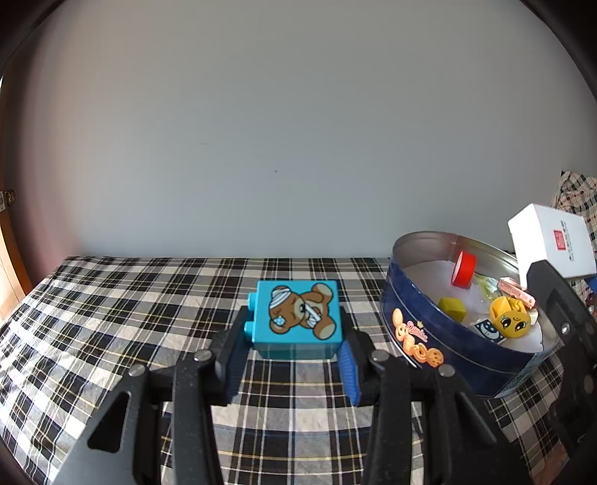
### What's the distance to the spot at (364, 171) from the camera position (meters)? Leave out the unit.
0.323

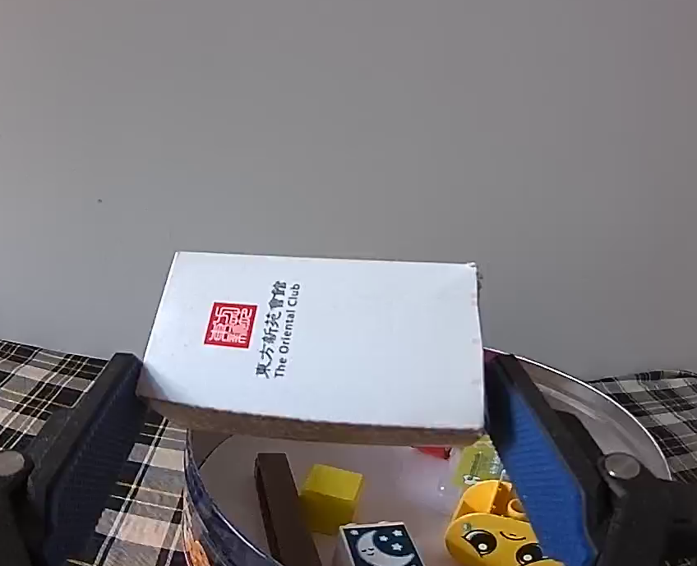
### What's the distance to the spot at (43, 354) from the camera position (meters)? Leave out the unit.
0.380

